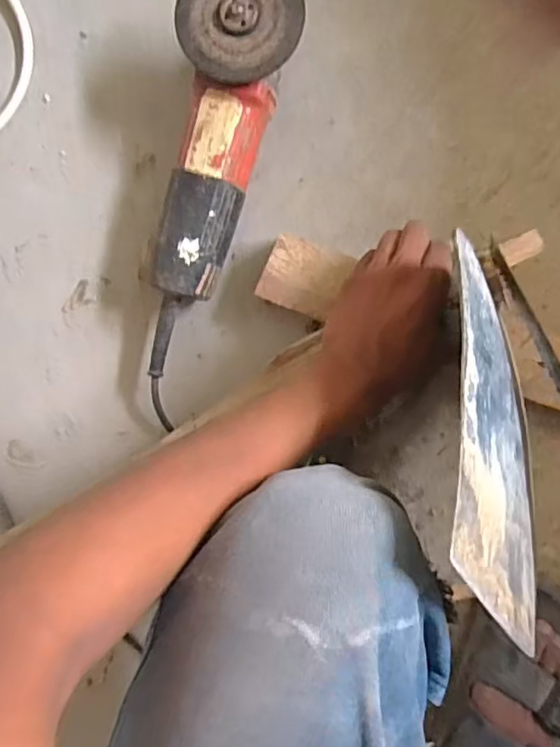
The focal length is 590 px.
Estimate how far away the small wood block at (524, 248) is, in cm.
42.3
